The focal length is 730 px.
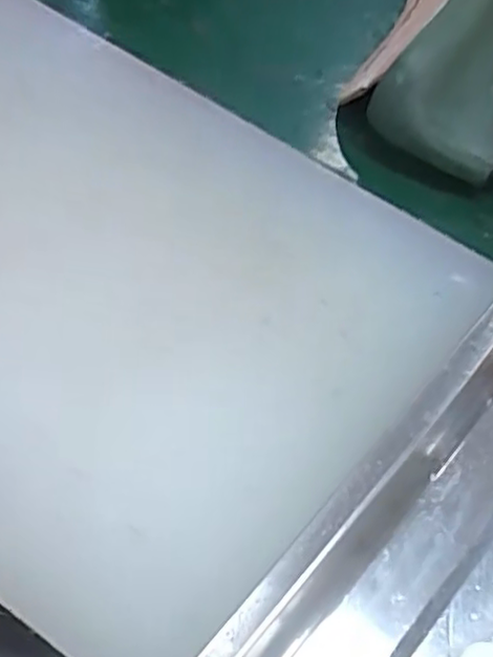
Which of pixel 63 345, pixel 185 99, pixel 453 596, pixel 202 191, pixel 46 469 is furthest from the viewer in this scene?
pixel 185 99

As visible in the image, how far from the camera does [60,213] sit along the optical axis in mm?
359

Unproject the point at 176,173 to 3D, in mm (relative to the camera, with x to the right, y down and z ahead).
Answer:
(-31, -69, 369)

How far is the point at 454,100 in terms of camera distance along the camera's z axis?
0.404 meters

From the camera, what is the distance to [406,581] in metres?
0.251

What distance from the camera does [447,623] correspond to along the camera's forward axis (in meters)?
0.240

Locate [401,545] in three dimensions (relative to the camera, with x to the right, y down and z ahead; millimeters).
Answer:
(58, 81, 258)

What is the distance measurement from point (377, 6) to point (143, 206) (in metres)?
0.274

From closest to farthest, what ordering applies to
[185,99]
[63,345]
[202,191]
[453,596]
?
[453,596]
[63,345]
[202,191]
[185,99]

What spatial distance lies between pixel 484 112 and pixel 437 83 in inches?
1.11

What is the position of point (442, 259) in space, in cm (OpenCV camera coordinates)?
(8.7, -2.9, 33.1)

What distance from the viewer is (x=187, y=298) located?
335mm

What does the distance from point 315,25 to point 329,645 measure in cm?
44.1

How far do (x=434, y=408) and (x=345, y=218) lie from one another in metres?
0.116

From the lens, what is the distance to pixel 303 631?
240mm

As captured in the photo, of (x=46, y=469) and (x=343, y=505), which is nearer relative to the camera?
(x=343, y=505)

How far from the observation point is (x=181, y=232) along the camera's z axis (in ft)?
1.154

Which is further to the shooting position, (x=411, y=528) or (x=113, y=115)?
(x=113, y=115)

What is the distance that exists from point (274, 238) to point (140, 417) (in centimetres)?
10.6

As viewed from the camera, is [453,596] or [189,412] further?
[189,412]

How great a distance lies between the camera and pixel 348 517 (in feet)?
0.807

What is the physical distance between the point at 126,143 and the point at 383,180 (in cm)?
14.0

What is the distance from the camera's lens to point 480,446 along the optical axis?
280 mm
